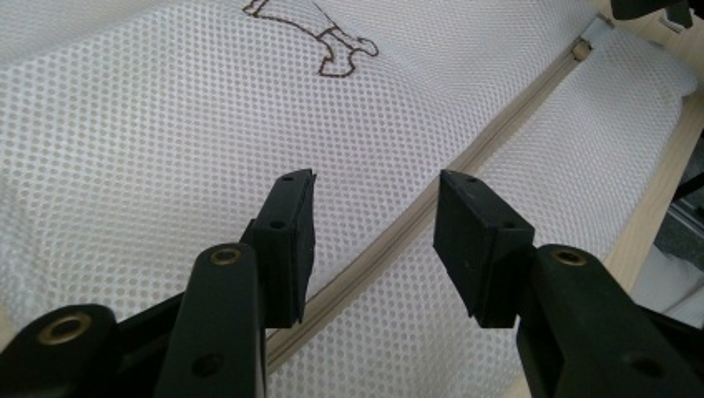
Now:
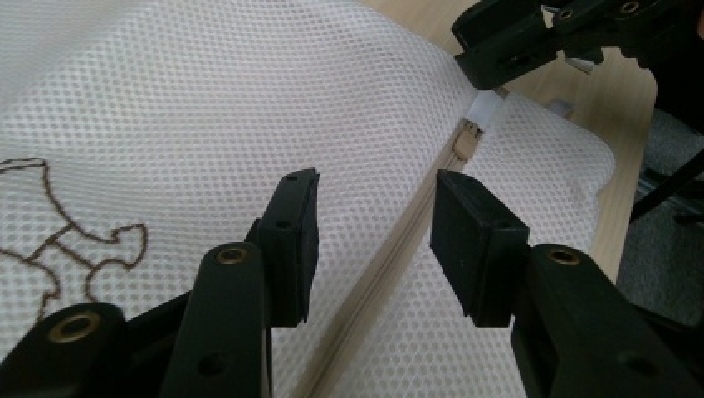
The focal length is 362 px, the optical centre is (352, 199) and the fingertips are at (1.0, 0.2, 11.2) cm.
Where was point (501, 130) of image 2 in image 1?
[604, 52]
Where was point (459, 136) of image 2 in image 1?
[564, 59]
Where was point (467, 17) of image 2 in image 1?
out of view
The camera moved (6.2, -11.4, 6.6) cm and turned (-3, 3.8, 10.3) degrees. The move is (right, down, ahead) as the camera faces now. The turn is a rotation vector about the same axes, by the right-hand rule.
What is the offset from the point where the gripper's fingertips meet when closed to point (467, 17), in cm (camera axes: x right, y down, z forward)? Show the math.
Same point in image 1: out of view, so can't triangulate
Depth ≈ 18.6 cm
Right of the camera ≈ 6.0 cm
Down from the camera ≈ -9.5 cm
From the fingertips = (right, down, depth) − fingertips = (6.0, -9.5, 18.6) − (1.0, 0.2, 11.2) = (5.0, -9.7, 7.4) cm
Between the fingers? no
